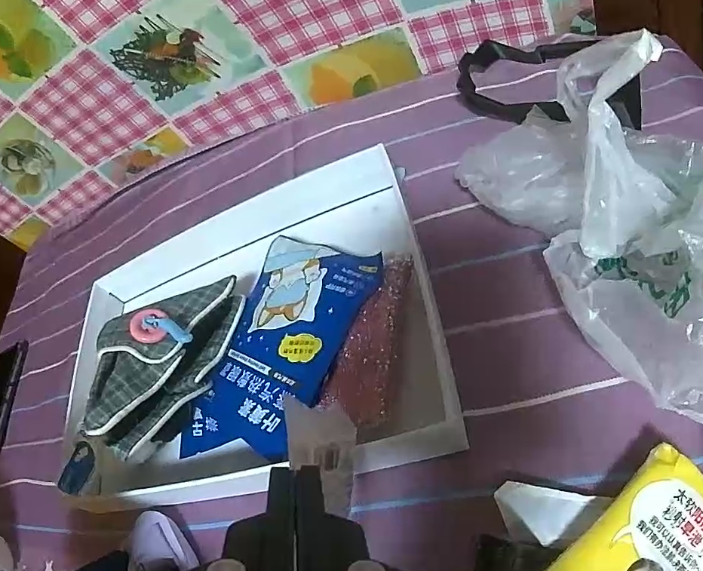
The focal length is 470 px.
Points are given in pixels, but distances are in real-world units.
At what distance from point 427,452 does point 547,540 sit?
0.071 meters

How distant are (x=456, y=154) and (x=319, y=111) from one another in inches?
6.47

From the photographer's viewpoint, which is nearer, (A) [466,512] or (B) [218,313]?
(A) [466,512]

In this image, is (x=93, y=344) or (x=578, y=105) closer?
(x=578, y=105)

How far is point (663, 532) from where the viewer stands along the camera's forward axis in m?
0.133

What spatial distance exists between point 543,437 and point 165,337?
0.680 ft

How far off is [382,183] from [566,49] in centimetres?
21.1

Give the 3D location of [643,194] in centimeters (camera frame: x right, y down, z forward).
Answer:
(13.0, -4.5, 17.4)

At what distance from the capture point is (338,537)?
0.088 meters

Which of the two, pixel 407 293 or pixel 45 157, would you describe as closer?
pixel 407 293

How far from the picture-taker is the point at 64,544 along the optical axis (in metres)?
0.268

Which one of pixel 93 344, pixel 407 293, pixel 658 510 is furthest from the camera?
pixel 93 344

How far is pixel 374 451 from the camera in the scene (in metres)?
0.195

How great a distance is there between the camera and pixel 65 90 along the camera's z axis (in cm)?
36.9

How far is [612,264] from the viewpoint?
197 mm

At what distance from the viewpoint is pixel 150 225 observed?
44.2cm

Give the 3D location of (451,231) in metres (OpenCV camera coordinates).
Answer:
(0.062, -0.035, 0.285)

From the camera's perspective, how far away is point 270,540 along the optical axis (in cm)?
8.5

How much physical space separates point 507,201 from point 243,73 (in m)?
0.280

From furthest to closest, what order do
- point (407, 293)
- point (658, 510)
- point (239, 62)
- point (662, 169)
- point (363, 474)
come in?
point (239, 62) → point (407, 293) → point (363, 474) → point (662, 169) → point (658, 510)

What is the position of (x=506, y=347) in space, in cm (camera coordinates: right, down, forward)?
(8.1, 3.0, 23.0)

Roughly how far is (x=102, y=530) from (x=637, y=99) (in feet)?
1.650

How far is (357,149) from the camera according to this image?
36.7 centimetres
